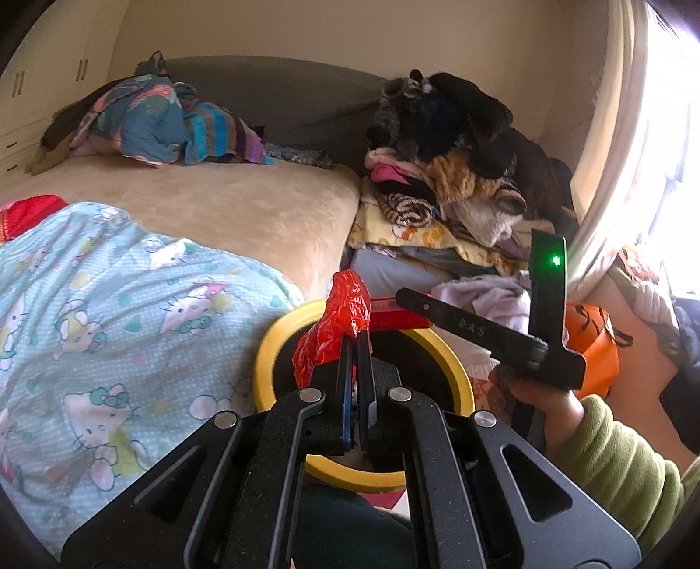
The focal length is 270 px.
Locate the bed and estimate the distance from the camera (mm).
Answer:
(244, 206), 653 mm

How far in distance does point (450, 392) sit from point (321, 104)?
151.9 centimetres

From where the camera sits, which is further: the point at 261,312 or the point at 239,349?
the point at 261,312

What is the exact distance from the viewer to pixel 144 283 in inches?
11.76

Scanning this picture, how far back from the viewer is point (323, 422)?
7.1 centimetres

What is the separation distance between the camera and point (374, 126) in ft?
2.965

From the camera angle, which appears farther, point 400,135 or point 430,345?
point 400,135

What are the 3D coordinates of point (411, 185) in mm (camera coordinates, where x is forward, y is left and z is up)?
(975, -234, 359)

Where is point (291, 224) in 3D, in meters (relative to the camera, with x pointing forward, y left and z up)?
(0.627, 0.141, 0.129)

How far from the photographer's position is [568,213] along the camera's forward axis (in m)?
0.877

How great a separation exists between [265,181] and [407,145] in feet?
1.742

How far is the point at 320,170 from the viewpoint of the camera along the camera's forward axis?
1.193m

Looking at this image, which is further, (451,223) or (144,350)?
(451,223)

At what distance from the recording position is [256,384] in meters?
0.238

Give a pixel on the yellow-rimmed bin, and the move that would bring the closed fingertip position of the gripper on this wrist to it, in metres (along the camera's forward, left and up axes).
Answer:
(279, 346), offset (0.168, 0.081, -0.043)

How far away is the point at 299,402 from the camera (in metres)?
0.075

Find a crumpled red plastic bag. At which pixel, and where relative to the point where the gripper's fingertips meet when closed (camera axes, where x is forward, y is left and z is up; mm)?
(338,320), offset (-4, 5, 15)

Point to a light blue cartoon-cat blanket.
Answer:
[109,315]

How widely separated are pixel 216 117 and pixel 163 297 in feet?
3.252

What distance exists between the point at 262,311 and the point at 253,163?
0.918 meters

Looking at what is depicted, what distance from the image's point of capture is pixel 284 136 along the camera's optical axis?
136.8 centimetres

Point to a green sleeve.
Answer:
(612, 460)
